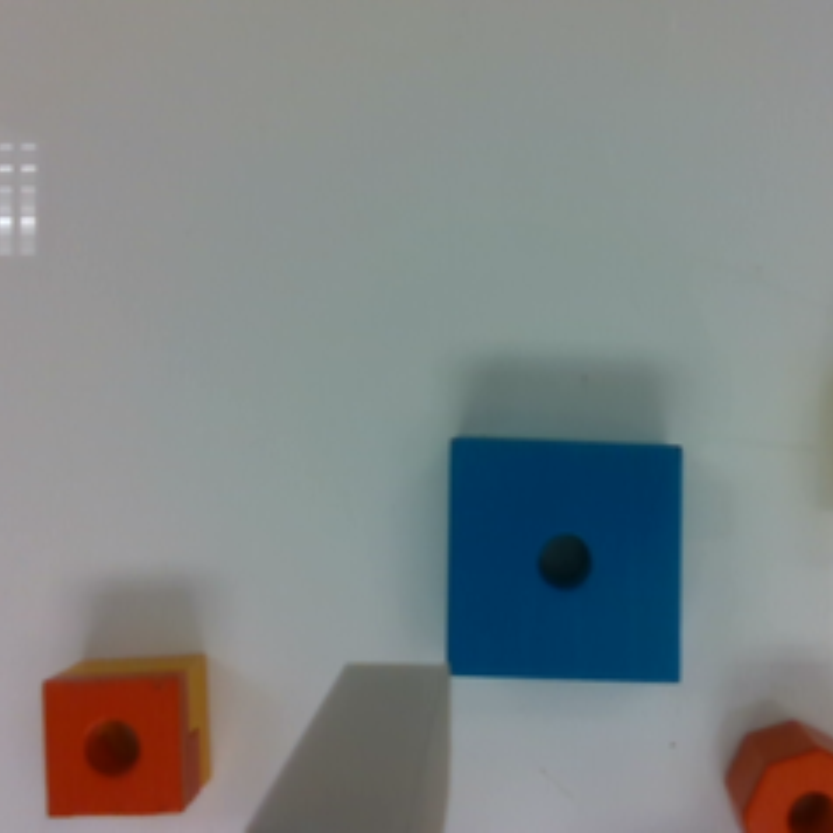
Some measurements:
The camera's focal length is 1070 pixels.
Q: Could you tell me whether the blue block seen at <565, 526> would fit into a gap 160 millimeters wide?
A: yes
